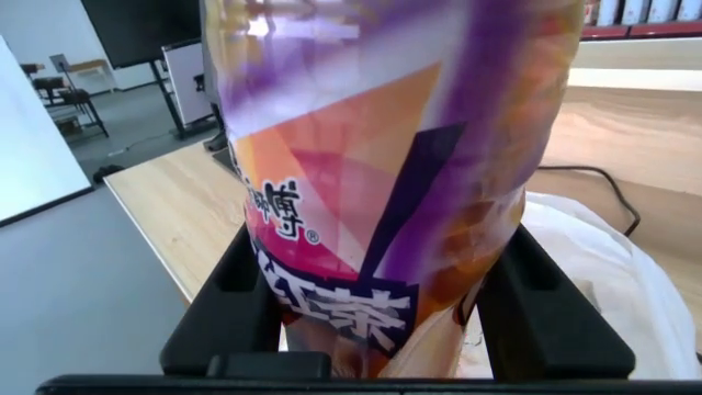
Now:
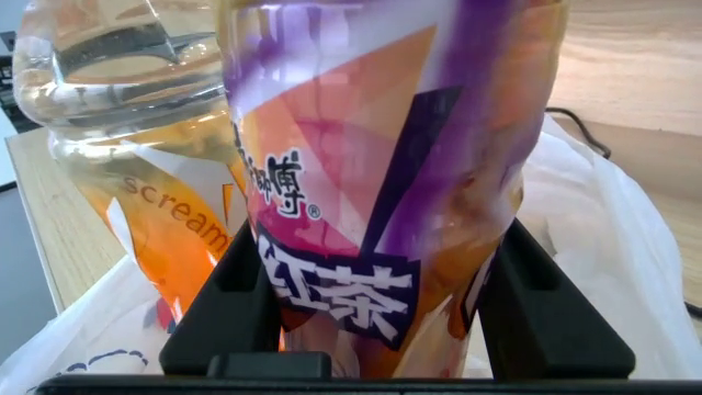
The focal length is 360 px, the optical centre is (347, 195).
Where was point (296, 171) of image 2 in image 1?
moved
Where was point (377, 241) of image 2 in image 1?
moved
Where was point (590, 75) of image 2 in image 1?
[621, 143]
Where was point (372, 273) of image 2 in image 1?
moved
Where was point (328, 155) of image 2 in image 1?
moved
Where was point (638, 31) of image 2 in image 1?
[662, 114]
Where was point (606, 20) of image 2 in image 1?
[634, 103]
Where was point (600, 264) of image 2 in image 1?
[633, 327]
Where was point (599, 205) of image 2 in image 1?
[631, 284]
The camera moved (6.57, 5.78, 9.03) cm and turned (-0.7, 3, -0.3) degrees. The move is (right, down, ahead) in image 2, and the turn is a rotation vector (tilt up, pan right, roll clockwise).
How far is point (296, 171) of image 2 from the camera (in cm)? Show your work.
Same point in image 1: it moved, so can't triangulate
Estimated depth ≈ 6.1 cm
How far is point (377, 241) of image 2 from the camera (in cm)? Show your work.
Same point in image 1: it moved, so can't triangulate
Estimated depth ≈ 6.4 cm
